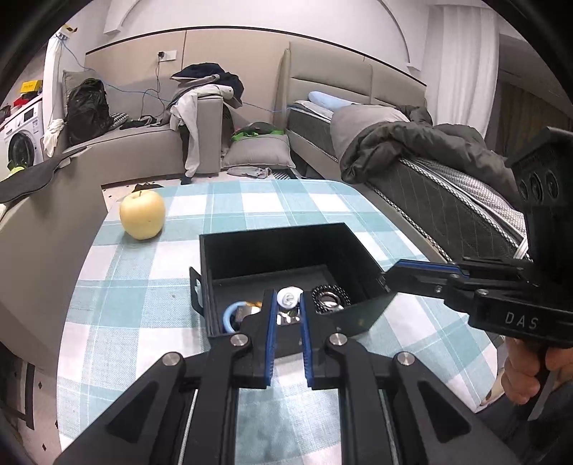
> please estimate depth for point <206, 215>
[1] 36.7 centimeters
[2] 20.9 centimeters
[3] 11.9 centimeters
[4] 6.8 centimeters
[1] 36.7 centimeters
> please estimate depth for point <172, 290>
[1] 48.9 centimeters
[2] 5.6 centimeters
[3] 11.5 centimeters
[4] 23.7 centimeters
[4] 23.7 centimeters
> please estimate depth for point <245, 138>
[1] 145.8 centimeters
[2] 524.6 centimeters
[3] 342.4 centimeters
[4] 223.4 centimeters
[1] 145.8 centimeters
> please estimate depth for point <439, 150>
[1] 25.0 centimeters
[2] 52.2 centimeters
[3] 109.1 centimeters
[2] 52.2 centimeters
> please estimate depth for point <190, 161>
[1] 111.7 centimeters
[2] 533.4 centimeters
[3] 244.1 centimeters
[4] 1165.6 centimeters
[1] 111.7 centimeters
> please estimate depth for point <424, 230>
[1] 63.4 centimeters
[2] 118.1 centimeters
[1] 63.4 centimeters
